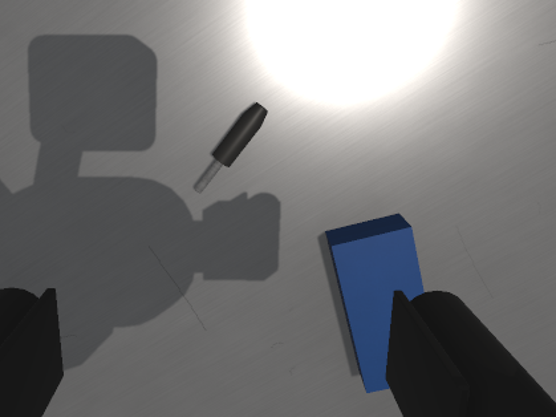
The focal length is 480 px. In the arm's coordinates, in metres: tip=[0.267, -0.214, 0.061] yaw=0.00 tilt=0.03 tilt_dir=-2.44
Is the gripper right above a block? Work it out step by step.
Block: at (370, 286)
Spot straight below the gripper: (236, 171)
Offset right in the image ~ 0.061 m
Offset up in the image ~ -0.048 m
Image right, in the arm's axes = (cos(yaw), sin(yaw)) = (cos(0.00), sin(0.00)) = (1.000, 0.000)
Image up, in the arm's axes = (-sin(yaw), cos(yaw)) = (0.000, 1.000)
Move = offset right * image right + offset up * image up = 0.061 * (1.000, 0.000) + (-0.048) * (0.000, 1.000) = (0.061, -0.048) m
New position = tip + move = (0.267, -0.214) + (0.061, -0.048) = (0.328, -0.262) m
Length of the move = sqrt(0.061**2 + (-0.048)**2) = 0.078 m
Lined up (within 0.02 m)? 0.078 >= 0.02, so no
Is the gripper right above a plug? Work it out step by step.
Plug: at (234, 142)
Spot straight below the gripper: (236, 171)
Offset right in the image ~ 0.000 m
Offset up in the image ~ 0.015 m
Image right, in the arm's axes = (cos(yaw), sin(yaw)) = (cos(0.00), sin(0.00)) = (1.000, 0.000)
Image up, in the arm's axes = (-sin(yaw), cos(yaw)) = (0.000, 1.000)
Move = offset right * image right + offset up * image up = 0.000 * (1.000, 0.000) + 0.015 * (0.000, 1.000) = (0.000, 0.015) m
New position = tip + move = (0.267, -0.214) + (0.000, 0.015) = (0.267, -0.199) m
Length of the move = sqrt(0.000**2 + 0.015**2) = 0.015 m
Lined up (within 0.02 m)? 0.015 < 0.02, so yes
